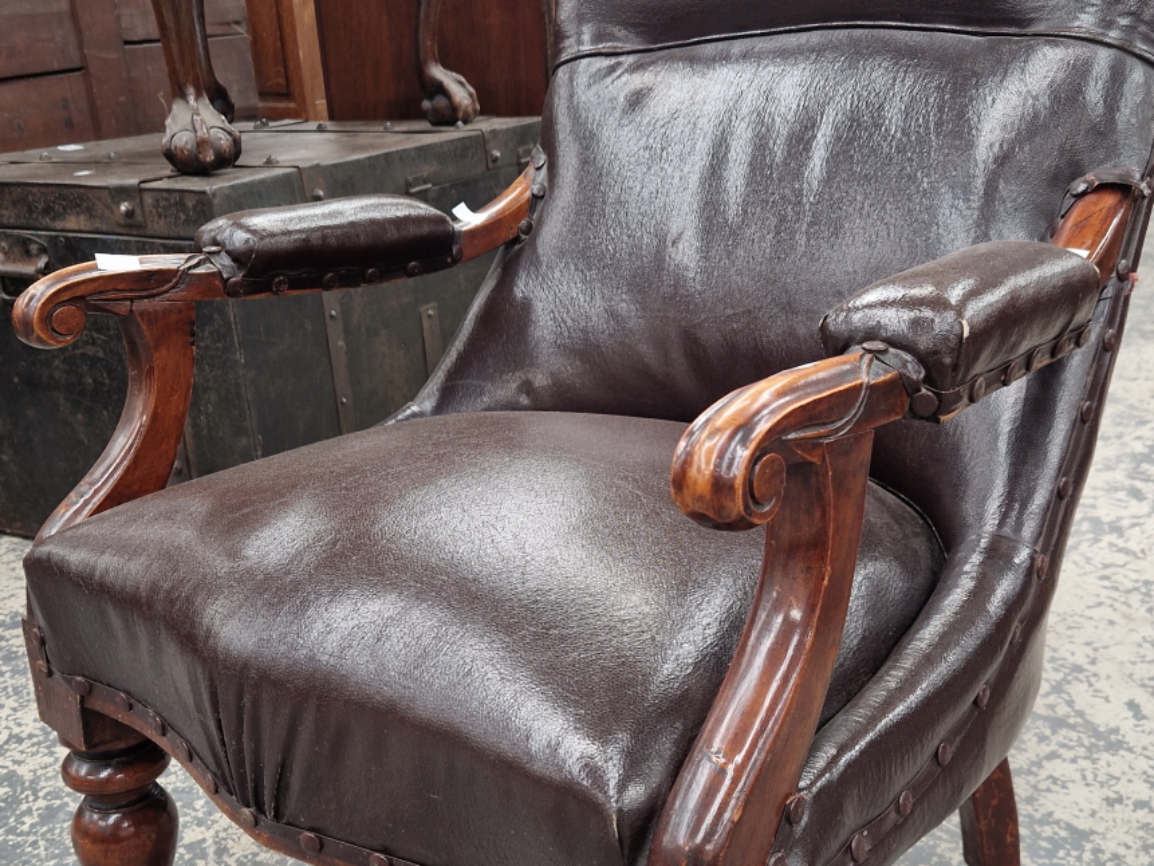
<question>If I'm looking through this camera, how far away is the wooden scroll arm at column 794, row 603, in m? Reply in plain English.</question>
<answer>In this image, the depth of the wooden scroll arm at column 794, row 603 is roughly 0.903 m.</answer>
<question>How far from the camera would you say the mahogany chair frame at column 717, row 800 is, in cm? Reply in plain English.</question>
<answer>From the viewpoint of this photo, the mahogany chair frame at column 717, row 800 is 88.1 cm away.</answer>
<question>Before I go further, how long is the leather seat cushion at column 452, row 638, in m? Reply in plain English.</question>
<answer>The longest measurement of the leather seat cushion at column 452, row 638 is around 0.538 m.</answer>
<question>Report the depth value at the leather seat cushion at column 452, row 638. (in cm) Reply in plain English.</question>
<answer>The range from the camera to the leather seat cushion at column 452, row 638 is 100.2 cm.</answer>
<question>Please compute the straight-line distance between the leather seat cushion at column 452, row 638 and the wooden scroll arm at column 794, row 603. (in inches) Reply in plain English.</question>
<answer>The distance from the leather seat cushion at column 452, row 638 to the wooden scroll arm at column 794, row 603 is 8.7 in.</answer>
